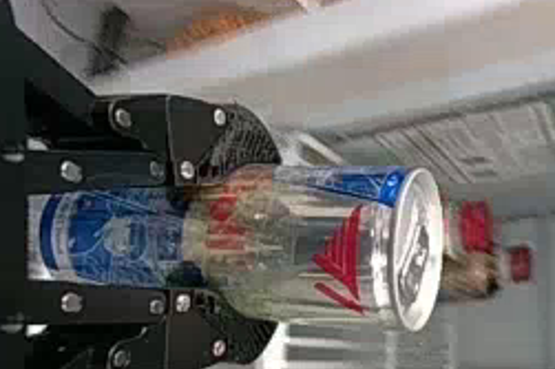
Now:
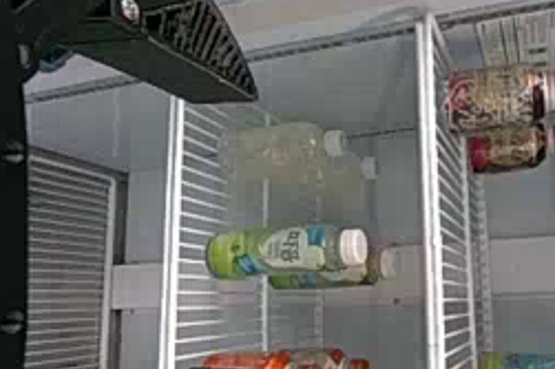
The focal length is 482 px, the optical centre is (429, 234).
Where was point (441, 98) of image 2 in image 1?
hidden
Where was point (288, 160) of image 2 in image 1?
hidden
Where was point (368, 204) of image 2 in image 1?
hidden
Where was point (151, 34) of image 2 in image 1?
moved
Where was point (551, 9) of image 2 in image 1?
[462, 118]
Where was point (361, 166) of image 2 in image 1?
hidden
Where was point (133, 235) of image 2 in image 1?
hidden
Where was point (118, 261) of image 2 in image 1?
hidden
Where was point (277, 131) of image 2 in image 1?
hidden
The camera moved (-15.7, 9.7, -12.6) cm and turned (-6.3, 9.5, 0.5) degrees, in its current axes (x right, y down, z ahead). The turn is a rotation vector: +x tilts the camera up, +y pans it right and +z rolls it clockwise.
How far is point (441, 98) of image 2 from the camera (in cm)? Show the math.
In image 1: hidden, so can't triangulate
Estimated depth: about 47.9 cm
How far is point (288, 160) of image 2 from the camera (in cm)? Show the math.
In image 1: hidden, so can't triangulate
Estimated depth: about 56.5 cm
